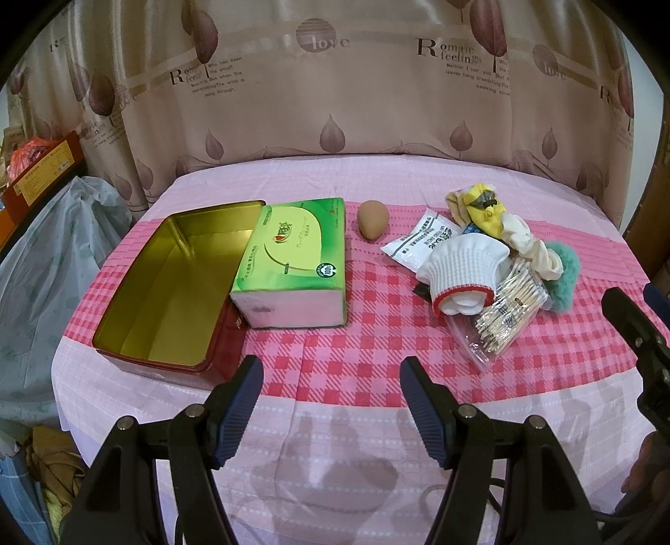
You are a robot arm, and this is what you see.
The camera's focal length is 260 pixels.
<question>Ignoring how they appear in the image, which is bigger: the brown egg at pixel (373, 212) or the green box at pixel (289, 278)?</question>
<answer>The green box</answer>
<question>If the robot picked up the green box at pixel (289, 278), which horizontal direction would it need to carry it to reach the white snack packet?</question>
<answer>Right</answer>
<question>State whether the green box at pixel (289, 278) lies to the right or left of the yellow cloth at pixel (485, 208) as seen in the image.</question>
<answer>Left</answer>
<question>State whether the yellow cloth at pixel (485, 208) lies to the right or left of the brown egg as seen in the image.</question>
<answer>Right</answer>
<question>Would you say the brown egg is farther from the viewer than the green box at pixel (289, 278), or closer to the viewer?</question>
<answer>Farther</answer>
